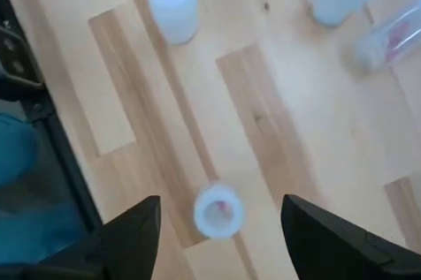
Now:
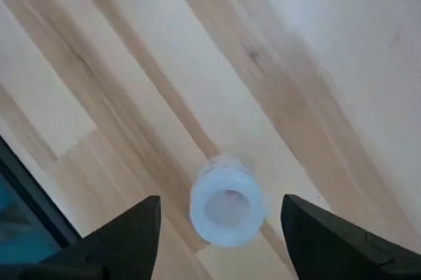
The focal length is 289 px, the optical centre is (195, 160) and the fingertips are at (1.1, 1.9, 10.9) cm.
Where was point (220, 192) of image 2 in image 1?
[217, 202]
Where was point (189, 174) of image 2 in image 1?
[194, 189]
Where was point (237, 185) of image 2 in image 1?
[229, 200]
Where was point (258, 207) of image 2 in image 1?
[239, 218]
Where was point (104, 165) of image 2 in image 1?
[133, 169]
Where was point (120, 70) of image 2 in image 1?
[163, 105]
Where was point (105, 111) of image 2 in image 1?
[144, 131]
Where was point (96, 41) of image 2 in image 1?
[151, 81]
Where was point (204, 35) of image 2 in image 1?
[227, 98]
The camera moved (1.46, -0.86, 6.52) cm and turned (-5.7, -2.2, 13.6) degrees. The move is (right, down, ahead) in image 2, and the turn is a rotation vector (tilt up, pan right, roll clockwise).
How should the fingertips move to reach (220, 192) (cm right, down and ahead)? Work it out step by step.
In image 1: (217, 202)
Lens distortion: small
With the camera's turn undone = (217, 202) rotated by (5.7, 2.2, -13.6) degrees = (234, 166)
Parallax in y = 166 - 192 = -26 px
Pixels from centre = 166 - 160 = 6 px
Depth = (focal length * move down - pixels from centre * move ahead) / parallax = (289 * (-0.86) - 6 * 6.52) / (-26) = (-248.54 - 39.12) / (-26) = -287.66 / (-26) = 11.1 cm
Right of the camera = (x - centre x) * depth / focal length = (220 - 195) * 11.1 / 289 = 1.0 cm
Down from the camera = (y - centre y) * depth / focal length = (192 - 160) * 11.1 / 289 = 1.2 cm
From the fingertips = (right, down, depth) - fingertips = (1.0, 1.2, 11.1) - (1.1, 1.9, 10.9) = (-0.1, -0.7, 0.2) cm
Between the fingers? yes
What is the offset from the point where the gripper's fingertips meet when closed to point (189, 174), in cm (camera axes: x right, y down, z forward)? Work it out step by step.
In image 1: (194, 189)
Lens distortion: small
With the camera's turn undone = (194, 189) rotated by (5.7, 2.2, -13.6) degrees = (208, 159)
Parallax in x = 208 - 189 = 19 px
Pixels from centre = 208 - 195 = 13 px
Depth = (focal length * move right - pixels from centre * move ahead) / parallax = (289 * 1.46 - 13 * 6.52) / 19 = (421.94 - 84.76) / 19 = 337.18 / 19 = 17.7 cm
Right of the camera = (x - centre x) * depth / focal length = (189 - 195) * 17.7 / 289 = -0.4 cm
Down from the camera = (y - centre y) * depth / focal length = (174 - 160) * 17.7 / 289 = 0.9 cm
From the fingertips = (right, down, depth) - fingertips = (-0.4, 0.9, 17.7) - (1.1, 1.9, 10.9) = (-1.5, -1.0, 6.8) cm
Between the fingers? no
